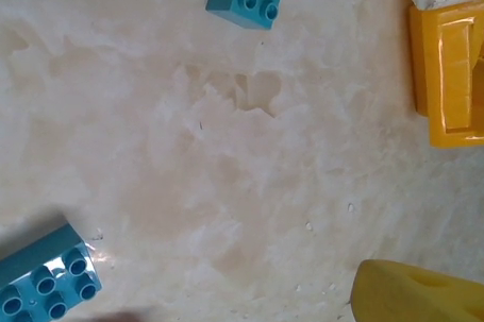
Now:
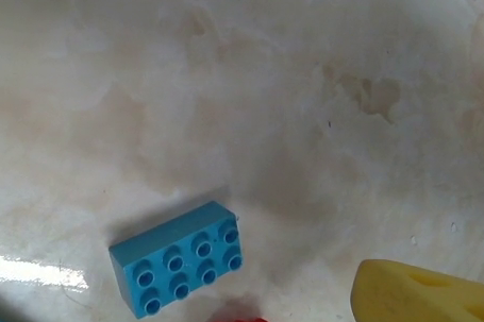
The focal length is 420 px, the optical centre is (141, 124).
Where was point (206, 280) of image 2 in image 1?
[55, 314]
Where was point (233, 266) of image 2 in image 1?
[86, 295]
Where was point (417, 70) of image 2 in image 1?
[298, 58]
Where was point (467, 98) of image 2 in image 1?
[356, 80]
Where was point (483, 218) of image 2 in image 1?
[380, 194]
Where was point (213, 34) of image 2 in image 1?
[40, 46]
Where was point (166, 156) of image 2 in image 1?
[0, 186]
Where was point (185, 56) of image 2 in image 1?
[7, 75]
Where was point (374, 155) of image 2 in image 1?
[257, 151]
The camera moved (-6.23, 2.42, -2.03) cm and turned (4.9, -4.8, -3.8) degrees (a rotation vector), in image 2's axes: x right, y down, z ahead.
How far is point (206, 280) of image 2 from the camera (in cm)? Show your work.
In image 1: (55, 314)
Lens distortion: small
Without the rotation = (55, 314) rotated by (-4.9, 4.8, 3.8) degrees = (74, 351)
Shift in x = 74 - 206 = -132 px
Pixels from centre = 74 - 141 = -67 px
Depth = (focal length · move right - pixels from centre · move ahead) / shift = (420 · (-6.23) - (-67) · (-2.03)) / (-132) = (-2616.6 - 136.01) / (-132) = -2752.61 / (-132) = 20.9 cm
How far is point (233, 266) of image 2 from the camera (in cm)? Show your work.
In image 1: (86, 295)
Lens distortion: small
Without the rotation = (86, 295) rotated by (-4.9, 4.8, 3.8) degrees = (107, 334)
Shift in x = 107 - 233 = -126 px
Pixels from centre = 107 - 141 = -34 px
Depth = (focal length · move right - pixels from centre · move ahead) / shift = (420 · (-6.23) - (-34) · (-2.03)) / (-126) = (-2616.6 - 69.02) / (-126) = -2685.62 / (-126) = 21.3 cm
